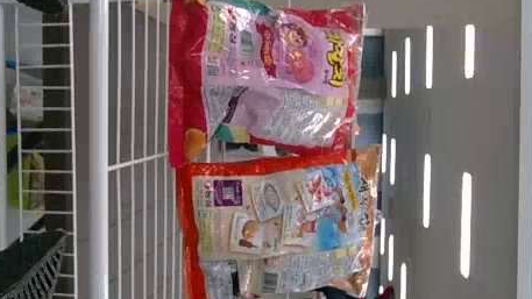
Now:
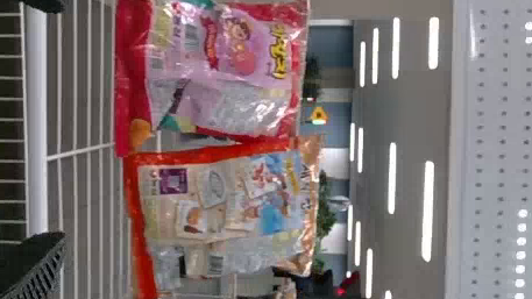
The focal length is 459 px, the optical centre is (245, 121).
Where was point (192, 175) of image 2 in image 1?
[247, 186]
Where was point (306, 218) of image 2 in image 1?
[364, 234]
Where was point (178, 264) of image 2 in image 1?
[231, 281]
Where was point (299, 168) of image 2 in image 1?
[358, 181]
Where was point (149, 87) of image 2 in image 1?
[205, 95]
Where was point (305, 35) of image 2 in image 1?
[361, 41]
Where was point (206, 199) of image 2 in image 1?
[262, 212]
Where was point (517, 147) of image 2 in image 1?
out of view
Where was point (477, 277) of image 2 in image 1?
out of view
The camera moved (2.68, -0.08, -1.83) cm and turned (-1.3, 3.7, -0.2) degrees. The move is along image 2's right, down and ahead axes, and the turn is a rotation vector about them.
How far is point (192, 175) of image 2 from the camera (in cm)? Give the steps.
Same point in image 1: (247, 186)
Lens distortion: small
Without the rotation = (247, 186) rotated by (1.3, -3.7, 0.2) degrees = (217, 175)
Shift in x = 217 - 192 = 25 px
Pixels from centre = 217 - 245 = -28 px
Depth = (focal length × move right - pixels from centre × move ahead) / shift = (459 × 2.68 - (-28) × (-1.83)) / 25 = (1230.12 - 51.24) / 25 = 1178.88 / 25 = 47.2 cm
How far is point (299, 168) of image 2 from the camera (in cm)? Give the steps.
Same point in image 1: (358, 181)
Lens distortion: small
Without the rotation = (358, 181) rotated by (1.3, -3.7, 0.2) degrees = (327, 170)
Shift in x = 327 - 299 = 28 px
Pixels from centre = 327 - 245 = 82 px
Depth = (focal length × move right - pixels from centre × move ahead) / shift = (459 × 2.68 - 82 × (-1.83)) / 28 = (1230.12 - (-150.06)) / 28 = 1380.18 / 28 = 49.3 cm
